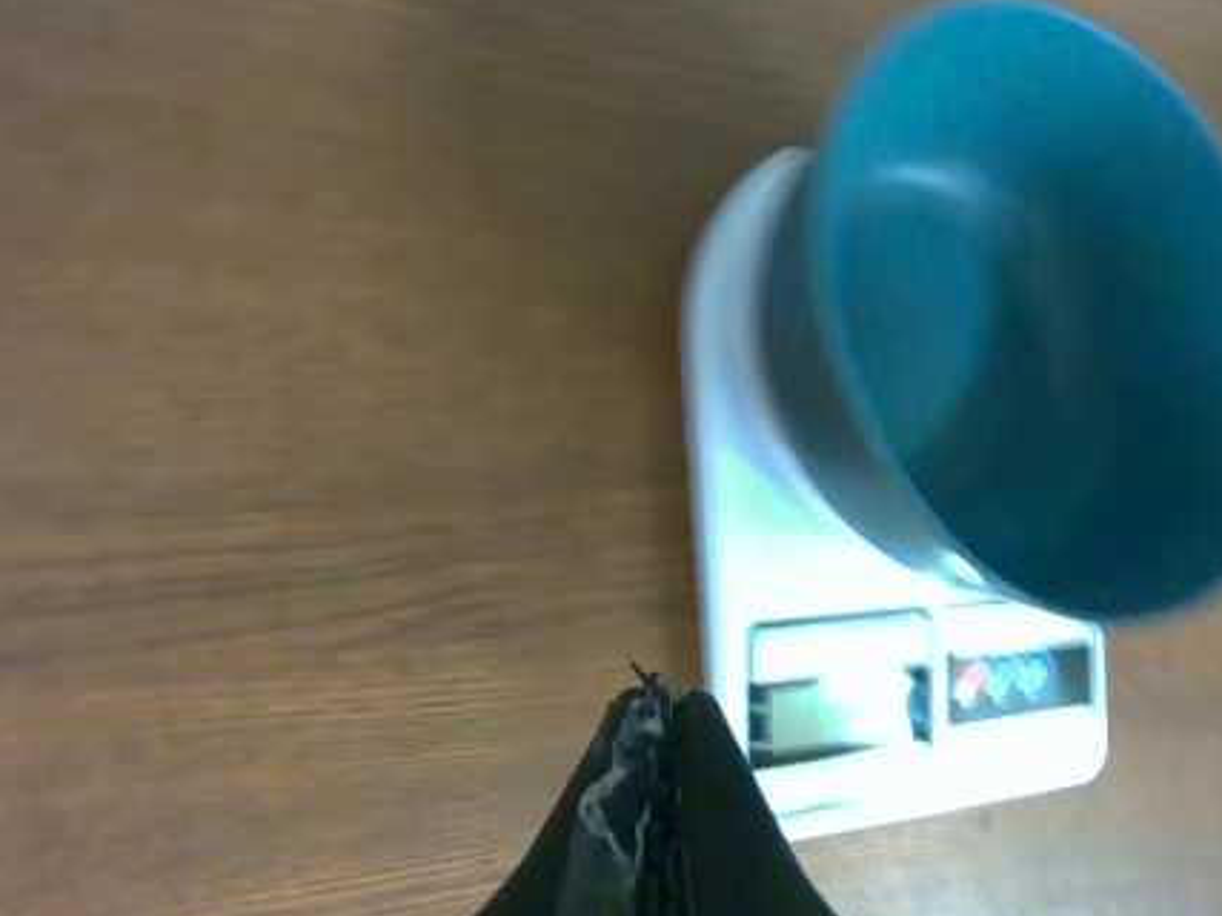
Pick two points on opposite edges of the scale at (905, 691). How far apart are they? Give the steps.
Actual size ≈ 18.6 cm
Edges: (685, 313), (986, 803)
Size in pixels = √((986 − 685)² + (803 − 313)²) = 575 px
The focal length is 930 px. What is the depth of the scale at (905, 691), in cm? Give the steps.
Depth = focal length × actual size ÷ size in pixels = 930 × 18.6 ÷ 575 = 30.1 cm
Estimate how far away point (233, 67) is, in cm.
25.9
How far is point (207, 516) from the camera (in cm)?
23.3
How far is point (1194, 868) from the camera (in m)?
0.353
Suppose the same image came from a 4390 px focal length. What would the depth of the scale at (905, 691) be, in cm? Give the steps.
Depth = focal length × actual size ÷ size in pixels = 4390 × 18.6 ÷ 575 = 142.0 cm
